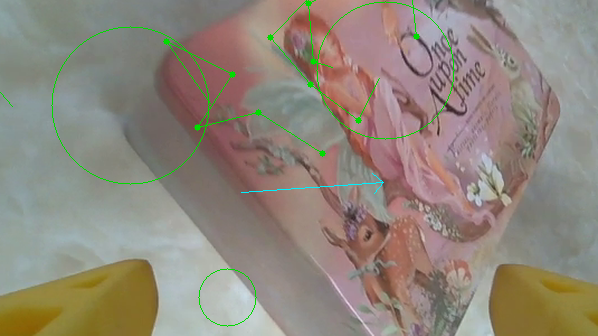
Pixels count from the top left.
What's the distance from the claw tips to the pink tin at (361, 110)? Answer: about 12.9 centimeters
